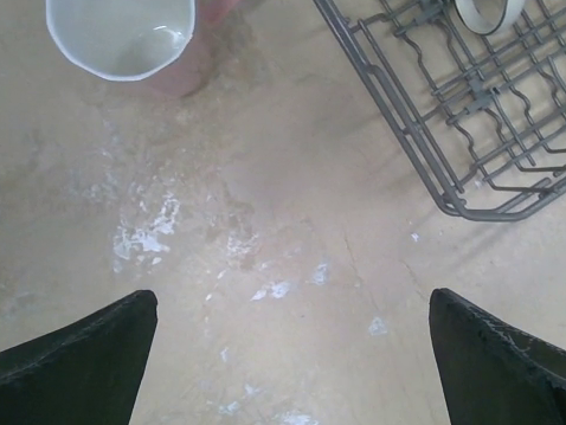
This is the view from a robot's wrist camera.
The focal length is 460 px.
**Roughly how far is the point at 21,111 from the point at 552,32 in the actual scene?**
44.5 centimeters

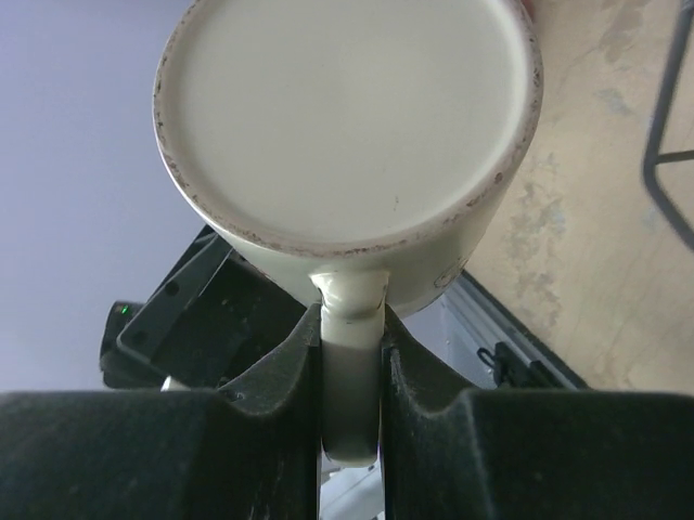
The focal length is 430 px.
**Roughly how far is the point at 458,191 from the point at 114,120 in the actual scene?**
58.6 centimeters

